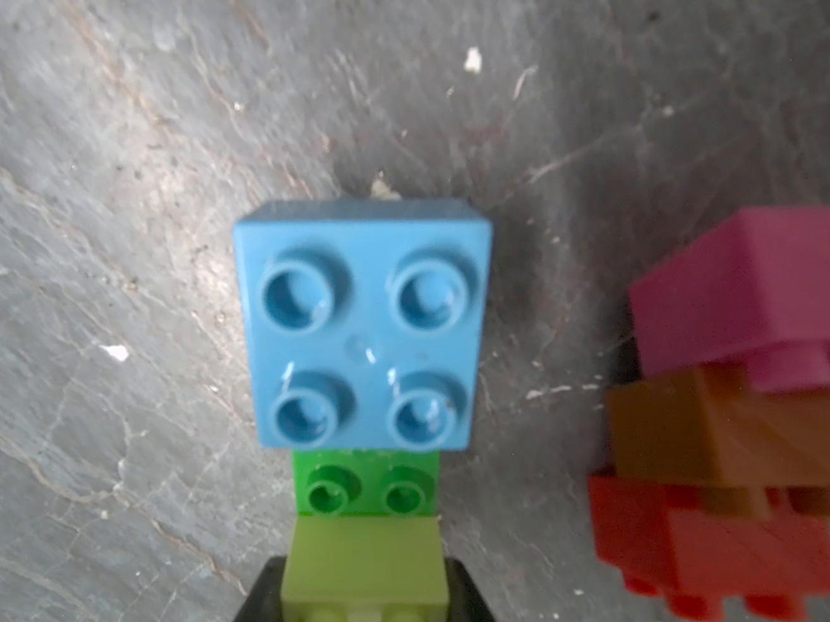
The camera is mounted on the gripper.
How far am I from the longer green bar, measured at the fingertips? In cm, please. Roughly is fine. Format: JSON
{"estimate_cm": 2}
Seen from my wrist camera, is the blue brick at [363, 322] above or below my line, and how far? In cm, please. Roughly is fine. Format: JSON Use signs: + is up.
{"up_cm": 6}
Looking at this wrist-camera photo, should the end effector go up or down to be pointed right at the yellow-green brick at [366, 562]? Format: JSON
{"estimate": "up"}
